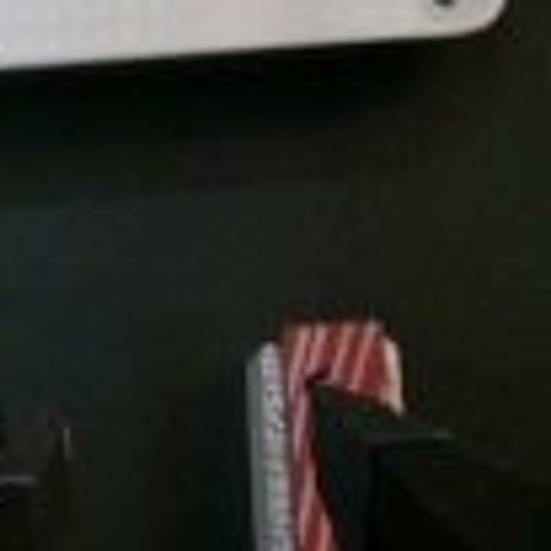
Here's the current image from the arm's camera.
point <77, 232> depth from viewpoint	8.5 inches
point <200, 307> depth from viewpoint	8.7 inches
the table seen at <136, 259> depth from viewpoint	8.6 inches
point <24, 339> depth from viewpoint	8.3 inches
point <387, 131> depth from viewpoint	9.4 inches
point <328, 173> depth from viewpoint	9.2 inches
